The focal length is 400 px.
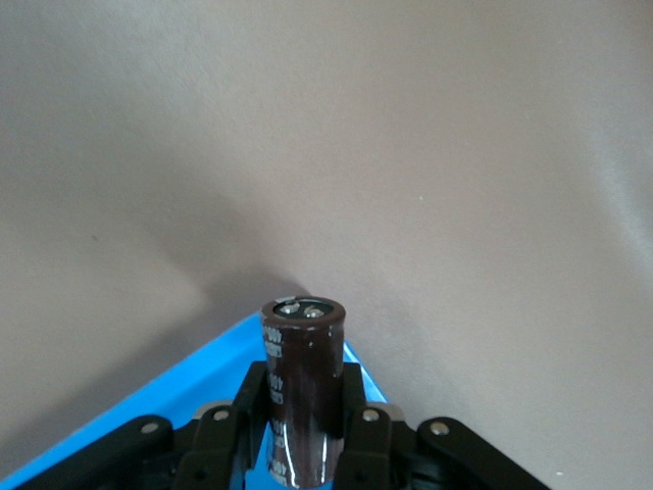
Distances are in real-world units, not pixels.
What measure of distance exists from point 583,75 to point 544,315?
0.160 metres

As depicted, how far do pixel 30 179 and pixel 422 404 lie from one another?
275mm

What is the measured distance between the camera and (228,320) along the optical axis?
24.1cm

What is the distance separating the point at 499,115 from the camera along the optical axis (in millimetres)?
248

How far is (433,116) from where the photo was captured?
24.2 centimetres

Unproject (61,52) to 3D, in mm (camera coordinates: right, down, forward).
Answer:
(-143, -105, 209)

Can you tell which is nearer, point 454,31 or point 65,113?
point 65,113

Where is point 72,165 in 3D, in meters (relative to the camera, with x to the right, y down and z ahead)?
(-0.142, -0.046, 0.217)

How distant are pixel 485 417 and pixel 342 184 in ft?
0.626

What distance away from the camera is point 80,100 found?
0.700 feet

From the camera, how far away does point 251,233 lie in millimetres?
236

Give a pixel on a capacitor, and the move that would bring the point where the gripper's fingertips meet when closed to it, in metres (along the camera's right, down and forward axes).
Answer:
(303, 392), offset (0.002, -0.016, -0.036)

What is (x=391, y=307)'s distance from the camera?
0.836ft

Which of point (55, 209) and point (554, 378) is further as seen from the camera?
point (554, 378)

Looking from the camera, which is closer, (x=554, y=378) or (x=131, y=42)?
(x=131, y=42)

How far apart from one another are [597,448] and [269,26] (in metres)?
0.369

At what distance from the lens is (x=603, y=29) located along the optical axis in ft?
0.819

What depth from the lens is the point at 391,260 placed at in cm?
25.1
